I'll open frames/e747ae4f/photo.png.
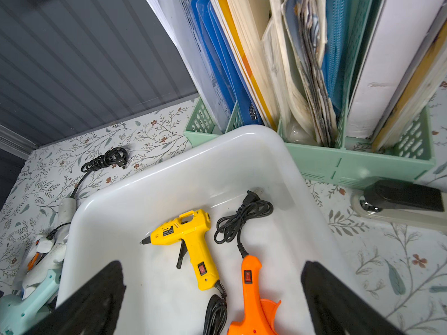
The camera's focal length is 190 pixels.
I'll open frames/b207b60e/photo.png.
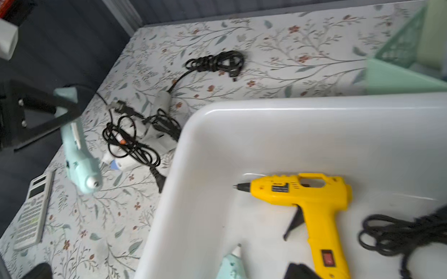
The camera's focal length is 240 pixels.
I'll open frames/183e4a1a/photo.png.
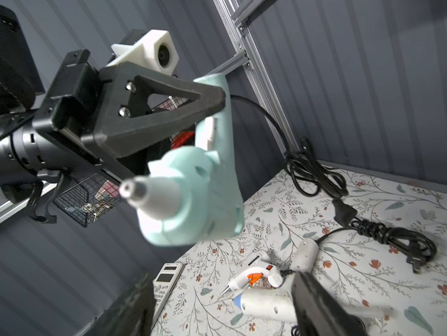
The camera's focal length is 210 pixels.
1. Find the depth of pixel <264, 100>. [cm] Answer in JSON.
{"estimate_cm": 71.5}
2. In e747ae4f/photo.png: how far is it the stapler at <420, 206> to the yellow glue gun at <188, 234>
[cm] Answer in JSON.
{"estimate_cm": 30.2}
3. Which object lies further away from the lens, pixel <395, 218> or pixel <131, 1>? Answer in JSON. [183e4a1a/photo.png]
{"estimate": "pixel <131, 1>"}
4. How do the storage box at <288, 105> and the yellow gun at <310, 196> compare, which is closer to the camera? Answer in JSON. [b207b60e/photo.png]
{"estimate": "storage box"}
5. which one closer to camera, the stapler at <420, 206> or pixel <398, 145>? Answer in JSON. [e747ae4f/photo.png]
{"estimate": "stapler at <420, 206>"}
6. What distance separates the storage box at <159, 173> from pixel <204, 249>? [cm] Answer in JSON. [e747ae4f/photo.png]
{"estimate_cm": 13.1}
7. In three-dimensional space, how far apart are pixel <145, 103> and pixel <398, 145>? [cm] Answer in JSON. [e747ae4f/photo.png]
{"estimate_cm": 60.4}
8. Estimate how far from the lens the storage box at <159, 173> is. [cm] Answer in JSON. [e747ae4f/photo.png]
{"estimate_cm": 26.6}
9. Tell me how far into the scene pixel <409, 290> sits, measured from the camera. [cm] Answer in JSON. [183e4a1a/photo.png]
{"estimate_cm": 29.5}
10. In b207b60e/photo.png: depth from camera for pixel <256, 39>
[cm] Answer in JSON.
{"estimate_cm": 52.6}
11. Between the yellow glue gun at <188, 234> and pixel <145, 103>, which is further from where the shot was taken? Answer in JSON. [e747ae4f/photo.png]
{"estimate": "pixel <145, 103>"}
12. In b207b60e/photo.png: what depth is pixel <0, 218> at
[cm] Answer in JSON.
{"estimate_cm": 53.3}
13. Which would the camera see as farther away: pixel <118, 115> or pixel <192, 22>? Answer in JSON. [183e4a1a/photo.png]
{"estimate": "pixel <192, 22>"}
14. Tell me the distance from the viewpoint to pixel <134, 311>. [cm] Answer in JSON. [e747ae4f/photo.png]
{"estimate_cm": 29.0}
